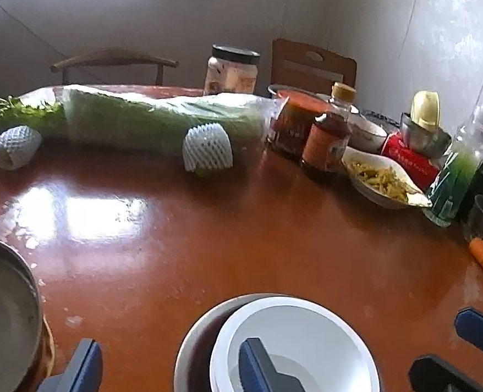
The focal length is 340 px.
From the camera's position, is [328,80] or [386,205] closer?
[386,205]

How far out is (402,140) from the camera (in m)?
0.632

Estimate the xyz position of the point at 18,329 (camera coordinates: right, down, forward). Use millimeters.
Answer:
(-141, 82, 169)

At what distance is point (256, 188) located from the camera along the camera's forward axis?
456mm

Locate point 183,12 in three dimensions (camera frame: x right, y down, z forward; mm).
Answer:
(-200, -786, 1265)

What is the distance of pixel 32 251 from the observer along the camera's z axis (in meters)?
0.265

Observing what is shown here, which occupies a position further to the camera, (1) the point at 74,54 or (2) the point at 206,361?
(1) the point at 74,54

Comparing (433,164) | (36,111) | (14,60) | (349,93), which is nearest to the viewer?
(36,111)

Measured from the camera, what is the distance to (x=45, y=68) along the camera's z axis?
1150 millimetres

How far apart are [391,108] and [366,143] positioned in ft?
2.475

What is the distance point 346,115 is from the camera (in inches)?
19.13

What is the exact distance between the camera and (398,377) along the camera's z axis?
258 millimetres

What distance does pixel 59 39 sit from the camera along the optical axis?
3.664 ft

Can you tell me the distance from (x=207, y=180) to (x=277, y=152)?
0.177 metres

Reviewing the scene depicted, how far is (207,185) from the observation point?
0.430 m

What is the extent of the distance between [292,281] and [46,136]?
0.366 m

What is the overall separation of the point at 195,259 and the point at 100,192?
0.144m
